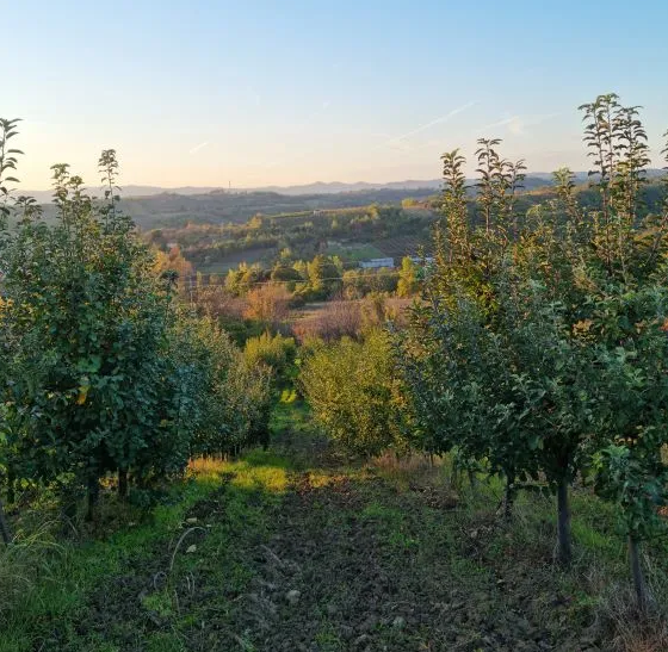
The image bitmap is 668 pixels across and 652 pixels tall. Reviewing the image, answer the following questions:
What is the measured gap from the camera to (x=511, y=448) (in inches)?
214

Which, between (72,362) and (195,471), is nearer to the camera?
(72,362)

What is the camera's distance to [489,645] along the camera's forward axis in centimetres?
426

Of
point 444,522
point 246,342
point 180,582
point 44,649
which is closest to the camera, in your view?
point 44,649

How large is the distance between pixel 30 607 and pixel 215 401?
7296 millimetres

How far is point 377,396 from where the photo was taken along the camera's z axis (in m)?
11.5

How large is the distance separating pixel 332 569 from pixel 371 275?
36.8 meters

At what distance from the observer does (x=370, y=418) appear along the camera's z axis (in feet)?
38.0

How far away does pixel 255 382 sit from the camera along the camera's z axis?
14.9m

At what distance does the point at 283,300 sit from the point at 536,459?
32773mm

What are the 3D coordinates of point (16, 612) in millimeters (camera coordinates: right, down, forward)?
(-2457, 2213, 4477)

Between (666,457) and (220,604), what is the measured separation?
322 inches

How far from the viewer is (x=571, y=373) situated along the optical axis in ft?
15.1

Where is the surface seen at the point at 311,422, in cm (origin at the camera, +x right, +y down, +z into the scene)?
(-64, 281, 1719)

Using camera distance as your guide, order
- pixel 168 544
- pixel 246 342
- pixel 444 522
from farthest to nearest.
pixel 246 342 → pixel 444 522 → pixel 168 544

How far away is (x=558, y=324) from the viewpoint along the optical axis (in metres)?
4.84

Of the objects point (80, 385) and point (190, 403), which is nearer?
point (80, 385)

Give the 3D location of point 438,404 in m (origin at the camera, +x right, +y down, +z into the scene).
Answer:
(1.17, 0.89, 6.69)

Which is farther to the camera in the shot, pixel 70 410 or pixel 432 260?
pixel 432 260

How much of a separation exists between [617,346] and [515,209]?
309cm

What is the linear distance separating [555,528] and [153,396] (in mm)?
4797

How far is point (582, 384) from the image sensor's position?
14.2 feet

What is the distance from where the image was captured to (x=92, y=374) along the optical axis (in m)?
5.87
